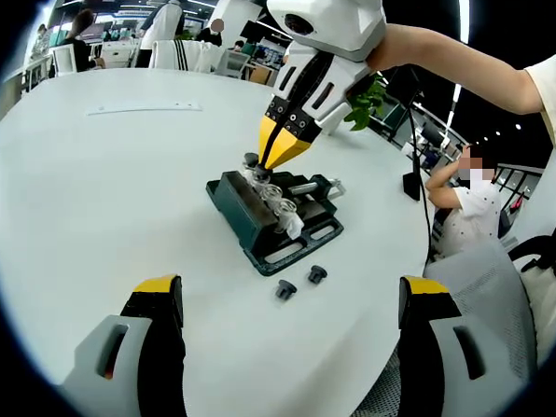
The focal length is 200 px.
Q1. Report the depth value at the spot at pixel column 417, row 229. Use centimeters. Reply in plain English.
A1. The spot at pixel column 417, row 229 has a depth from the camera of 44.0 cm.

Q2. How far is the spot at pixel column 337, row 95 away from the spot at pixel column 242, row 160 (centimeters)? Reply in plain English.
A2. The straight-line distance between the spot at pixel column 337, row 95 and the spot at pixel column 242, row 160 is 23.8 cm.

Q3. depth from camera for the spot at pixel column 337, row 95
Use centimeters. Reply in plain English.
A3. The spot at pixel column 337, row 95 sits 12.6 cm from the camera.

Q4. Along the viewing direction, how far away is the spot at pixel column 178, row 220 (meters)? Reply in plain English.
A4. The spot at pixel column 178, row 220 appears at a camera distance of 0.189 m.

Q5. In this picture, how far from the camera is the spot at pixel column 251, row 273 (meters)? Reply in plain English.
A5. In this image, the depth of the spot at pixel column 251, row 273 is roughly 0.183 m.

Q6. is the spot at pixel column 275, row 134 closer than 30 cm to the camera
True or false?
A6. true

